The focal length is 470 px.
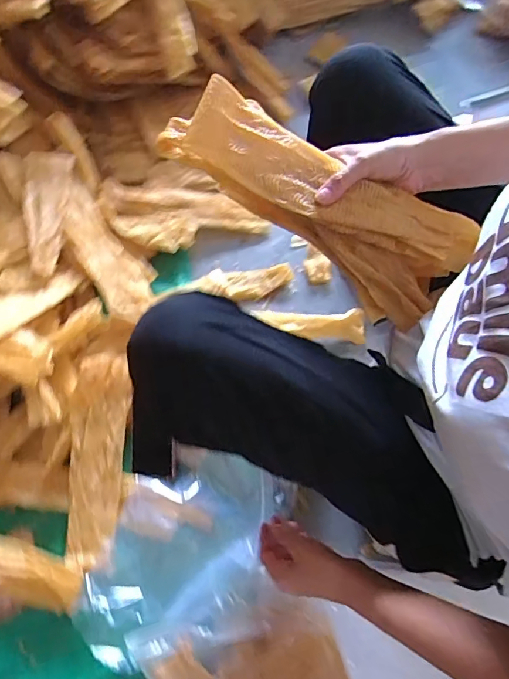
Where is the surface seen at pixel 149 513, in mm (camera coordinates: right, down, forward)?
(-165, 273, 733)

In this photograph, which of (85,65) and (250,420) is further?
(85,65)

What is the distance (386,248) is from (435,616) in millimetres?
331

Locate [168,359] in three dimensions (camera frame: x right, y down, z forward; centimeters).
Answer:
(-7.4, 1.7, 39.9)

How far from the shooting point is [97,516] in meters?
0.724

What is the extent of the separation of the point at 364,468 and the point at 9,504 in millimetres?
586

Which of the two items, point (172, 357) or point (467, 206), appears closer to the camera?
point (172, 357)

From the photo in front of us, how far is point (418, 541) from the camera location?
0.465 metres

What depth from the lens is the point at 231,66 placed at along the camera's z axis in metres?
1.053

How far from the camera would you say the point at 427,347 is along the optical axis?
0.387 metres

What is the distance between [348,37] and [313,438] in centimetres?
113.2

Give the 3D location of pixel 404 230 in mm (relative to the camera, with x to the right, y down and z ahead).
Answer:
(147, -107, 455)

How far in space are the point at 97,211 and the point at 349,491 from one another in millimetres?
692

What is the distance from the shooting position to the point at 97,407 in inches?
29.54

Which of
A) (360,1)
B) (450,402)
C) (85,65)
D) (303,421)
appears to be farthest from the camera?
(360,1)

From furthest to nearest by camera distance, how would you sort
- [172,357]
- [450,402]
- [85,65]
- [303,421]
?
[85,65]
[303,421]
[172,357]
[450,402]

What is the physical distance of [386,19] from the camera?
1.167 meters

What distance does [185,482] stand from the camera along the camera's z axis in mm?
748

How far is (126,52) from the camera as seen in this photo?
93.8 centimetres

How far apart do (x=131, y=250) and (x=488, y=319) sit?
2.307 feet

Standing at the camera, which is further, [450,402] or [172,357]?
[172,357]

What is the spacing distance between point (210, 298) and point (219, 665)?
43.7 cm

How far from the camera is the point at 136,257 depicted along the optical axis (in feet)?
2.841
